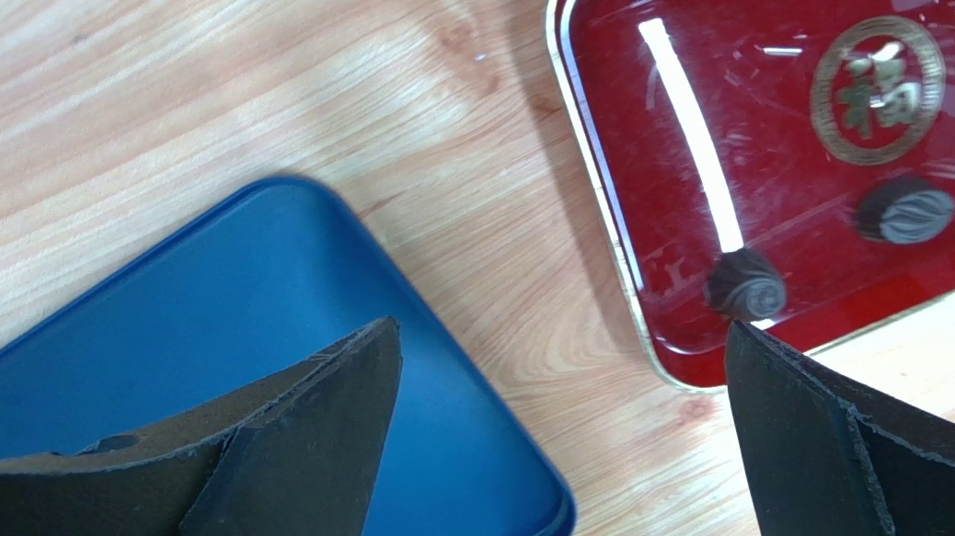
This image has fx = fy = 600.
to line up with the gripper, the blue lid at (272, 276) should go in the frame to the right.
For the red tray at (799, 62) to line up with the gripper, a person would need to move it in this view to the left.
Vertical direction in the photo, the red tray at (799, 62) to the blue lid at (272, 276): down.
